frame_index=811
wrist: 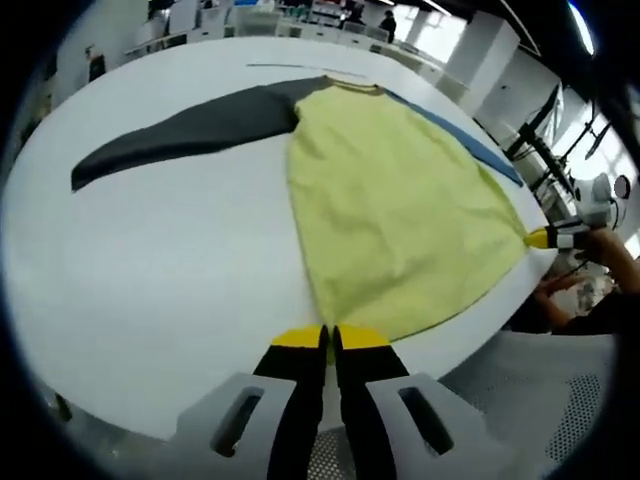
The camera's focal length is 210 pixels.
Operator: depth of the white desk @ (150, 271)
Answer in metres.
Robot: around 0.109 m
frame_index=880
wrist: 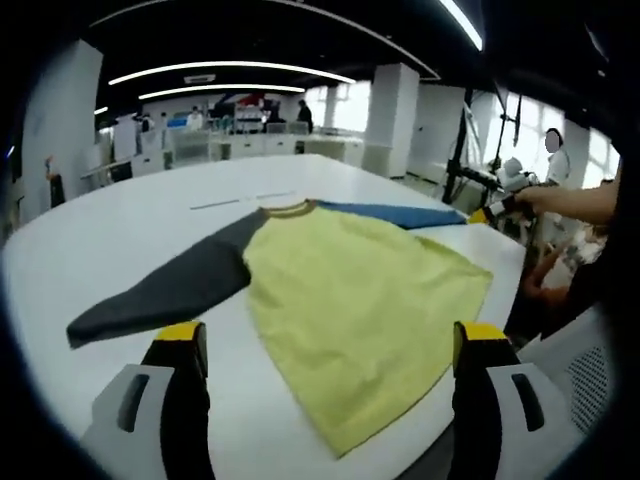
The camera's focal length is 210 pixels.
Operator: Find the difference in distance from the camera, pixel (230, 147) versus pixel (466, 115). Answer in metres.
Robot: around 1.425 m
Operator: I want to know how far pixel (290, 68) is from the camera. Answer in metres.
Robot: around 4.186 m
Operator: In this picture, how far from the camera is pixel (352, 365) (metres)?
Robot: around 0.171 m
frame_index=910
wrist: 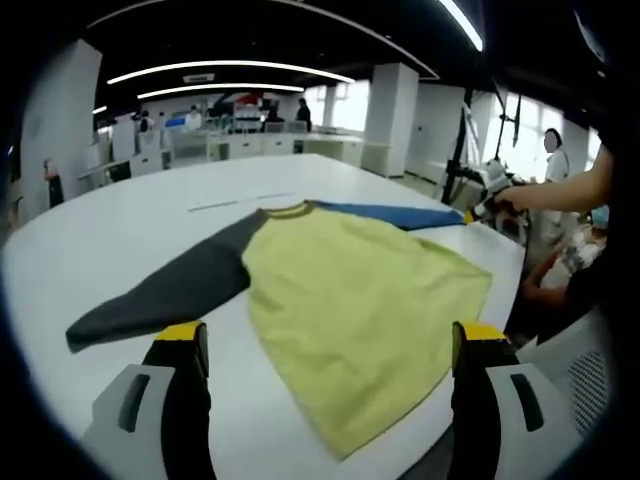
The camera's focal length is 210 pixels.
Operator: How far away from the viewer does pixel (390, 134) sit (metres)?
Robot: around 3.930 m
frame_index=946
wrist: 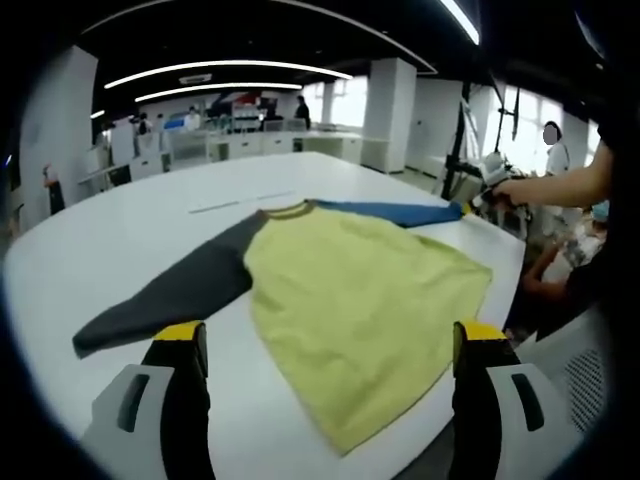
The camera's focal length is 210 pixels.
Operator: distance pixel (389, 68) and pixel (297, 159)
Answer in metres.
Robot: around 4.234 m
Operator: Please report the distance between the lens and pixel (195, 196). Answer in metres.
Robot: around 0.520 m
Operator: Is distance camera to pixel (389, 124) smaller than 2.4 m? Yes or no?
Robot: no
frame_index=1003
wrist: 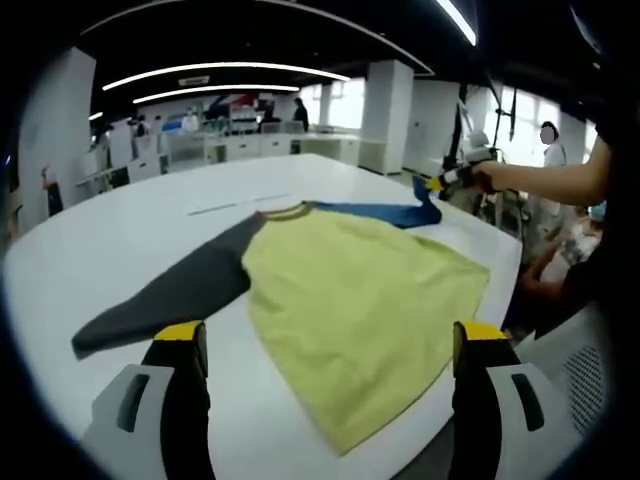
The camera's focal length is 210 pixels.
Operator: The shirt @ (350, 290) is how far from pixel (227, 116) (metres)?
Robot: around 6.271 m
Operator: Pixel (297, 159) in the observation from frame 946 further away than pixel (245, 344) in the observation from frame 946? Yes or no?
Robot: yes
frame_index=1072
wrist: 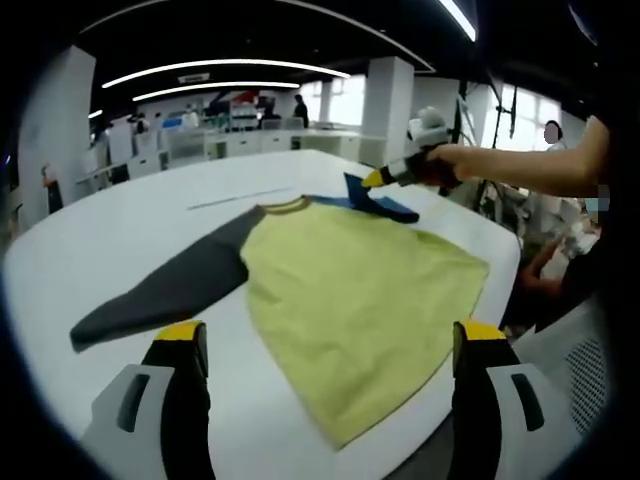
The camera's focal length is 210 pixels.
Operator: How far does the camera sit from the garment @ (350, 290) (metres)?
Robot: around 0.259 m
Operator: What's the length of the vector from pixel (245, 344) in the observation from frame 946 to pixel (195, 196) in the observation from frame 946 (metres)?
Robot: around 0.500 m
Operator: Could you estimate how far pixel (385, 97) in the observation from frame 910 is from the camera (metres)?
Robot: around 3.754 m
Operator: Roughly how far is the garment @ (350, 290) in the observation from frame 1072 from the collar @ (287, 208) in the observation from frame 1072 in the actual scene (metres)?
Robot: around 0.250 m
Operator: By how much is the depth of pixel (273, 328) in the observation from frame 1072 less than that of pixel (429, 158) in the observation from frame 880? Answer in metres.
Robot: 4.258 m
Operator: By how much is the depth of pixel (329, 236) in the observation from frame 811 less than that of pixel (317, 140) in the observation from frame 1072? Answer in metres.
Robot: 3.044 m
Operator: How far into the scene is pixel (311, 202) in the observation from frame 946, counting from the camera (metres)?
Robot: around 0.496 m
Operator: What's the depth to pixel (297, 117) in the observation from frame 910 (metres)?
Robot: around 4.378 m
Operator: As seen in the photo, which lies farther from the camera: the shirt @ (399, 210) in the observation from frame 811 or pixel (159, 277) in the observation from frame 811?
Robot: the shirt @ (399, 210) in the observation from frame 811
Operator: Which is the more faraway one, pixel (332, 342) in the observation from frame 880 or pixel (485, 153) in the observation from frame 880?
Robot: pixel (485, 153) in the observation from frame 880
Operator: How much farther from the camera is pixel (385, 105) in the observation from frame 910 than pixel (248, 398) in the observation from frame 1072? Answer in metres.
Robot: 3.691 m
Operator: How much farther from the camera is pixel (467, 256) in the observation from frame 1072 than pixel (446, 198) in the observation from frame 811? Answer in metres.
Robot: 0.119 m
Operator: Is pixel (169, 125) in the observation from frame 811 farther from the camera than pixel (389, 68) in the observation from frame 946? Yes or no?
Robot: no
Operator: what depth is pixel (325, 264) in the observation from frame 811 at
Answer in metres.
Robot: around 0.145 m
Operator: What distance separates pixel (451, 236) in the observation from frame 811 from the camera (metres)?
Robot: around 0.187 m
